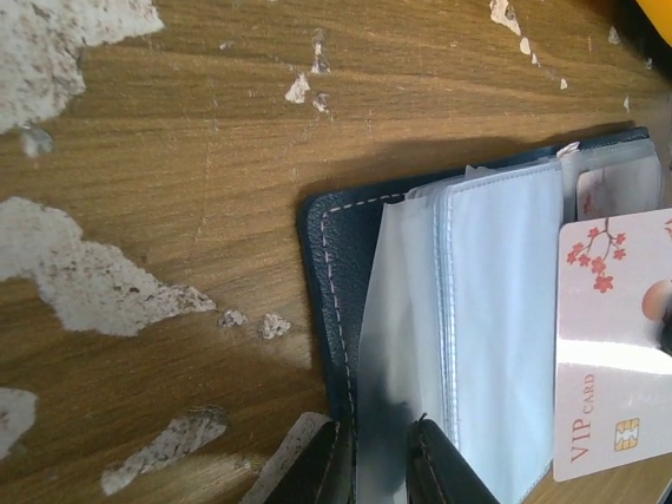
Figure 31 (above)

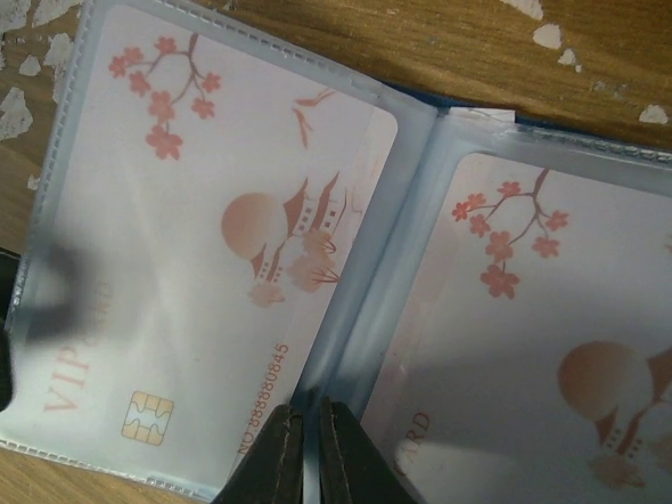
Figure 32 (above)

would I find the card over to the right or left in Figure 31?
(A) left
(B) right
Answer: (B) right
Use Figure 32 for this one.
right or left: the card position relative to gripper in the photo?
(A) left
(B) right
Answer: (A) left
